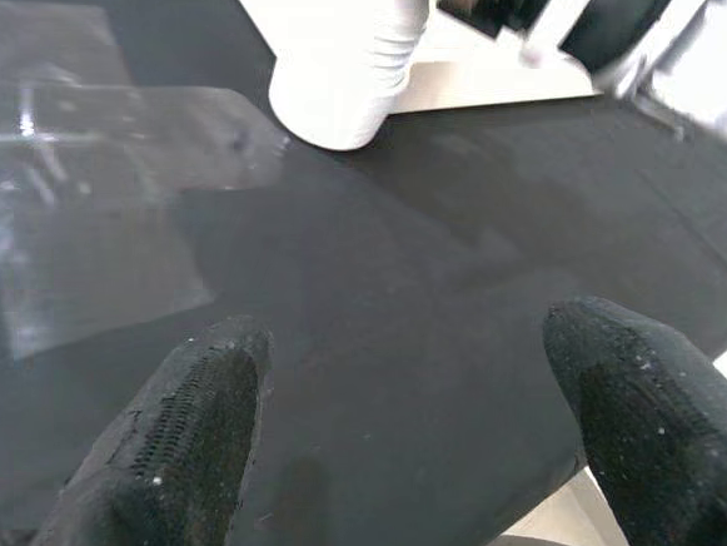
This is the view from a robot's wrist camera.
**Question:** depth from camera for point (589, 1)
**Answer:** 15.8 cm

**Question:** Could you estimate how far point (310, 241) is from the camera?
**Answer:** 28.2 cm

**Question:** What's the distance from my viewpoint to point (487, 382)?
**Answer:** 28.3 cm

**Question:** Quick one: depth of point (223, 418)?
**Answer:** 7.9 cm

**Question:** Point (446, 149) — depth?
**Answer:** 37.8 cm

**Question:** Estimate how far point (223, 418) lies from point (487, 382) in the physical scene.
**Answer:** 22.7 cm

**Question:** what is distance of point (217, 294) to the camera
**Answer:** 24.4 cm

